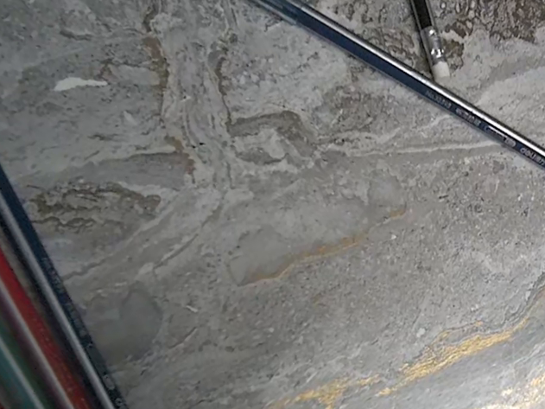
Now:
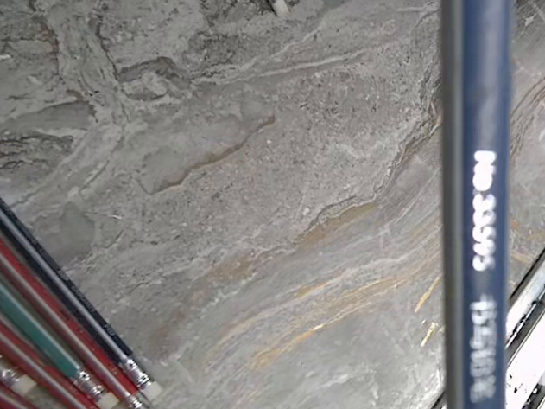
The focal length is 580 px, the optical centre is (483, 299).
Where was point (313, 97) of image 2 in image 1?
[457, 188]
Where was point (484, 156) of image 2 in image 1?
moved
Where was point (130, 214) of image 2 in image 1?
[209, 307]
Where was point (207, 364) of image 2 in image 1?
out of view
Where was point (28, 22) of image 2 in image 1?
[138, 43]
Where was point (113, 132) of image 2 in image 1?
[210, 199]
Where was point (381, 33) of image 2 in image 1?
out of view
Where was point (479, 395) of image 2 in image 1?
moved
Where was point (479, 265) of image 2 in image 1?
moved
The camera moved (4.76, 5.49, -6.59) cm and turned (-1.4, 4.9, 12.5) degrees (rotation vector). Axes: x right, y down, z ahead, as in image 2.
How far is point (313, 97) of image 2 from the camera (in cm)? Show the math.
Same point in image 1: (457, 188)
Lens distortion: small, but non-square pixels can throw off triangulation
Depth ≈ 29.9 cm
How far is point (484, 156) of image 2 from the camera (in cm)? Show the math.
Same point in image 1: it moved, so can't triangulate
Depth ≈ 5.8 cm
